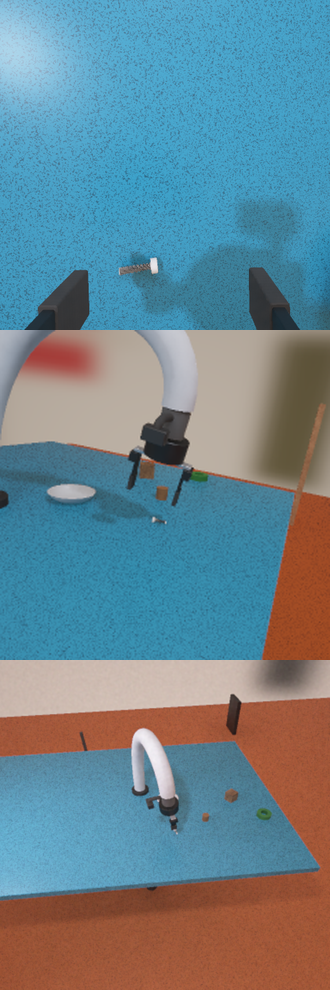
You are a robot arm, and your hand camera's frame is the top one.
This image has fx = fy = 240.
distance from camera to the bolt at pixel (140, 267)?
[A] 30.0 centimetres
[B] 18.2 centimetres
B

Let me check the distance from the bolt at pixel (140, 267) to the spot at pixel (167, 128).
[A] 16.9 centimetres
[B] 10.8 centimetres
B

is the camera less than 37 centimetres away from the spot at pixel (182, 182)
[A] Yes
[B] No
A

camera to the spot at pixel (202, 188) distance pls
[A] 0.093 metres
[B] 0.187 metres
B

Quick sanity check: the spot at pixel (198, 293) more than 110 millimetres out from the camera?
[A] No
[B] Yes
B

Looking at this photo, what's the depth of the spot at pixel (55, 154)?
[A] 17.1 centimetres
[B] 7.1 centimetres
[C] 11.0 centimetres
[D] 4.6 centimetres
A

